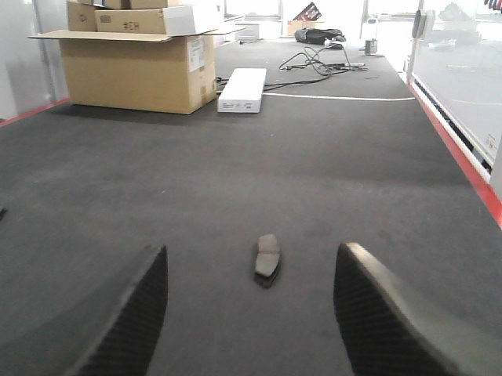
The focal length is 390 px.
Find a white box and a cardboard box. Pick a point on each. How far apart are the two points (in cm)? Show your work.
White box: at (243, 92), depth ≈ 136.2 cm
Cardboard box: at (81, 13), depth ≈ 127.8 cm
Difference in the image plane ≈ 58.0 cm
Depth difference = 136.2 − 127.8 = 8.4 cm
Distance = √(difference in the image plane² + depth difference²) = √(58.0² + 8.4²) = 58.6 cm
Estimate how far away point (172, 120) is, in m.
1.220
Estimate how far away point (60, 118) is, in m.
1.241
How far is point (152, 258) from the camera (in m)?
0.103
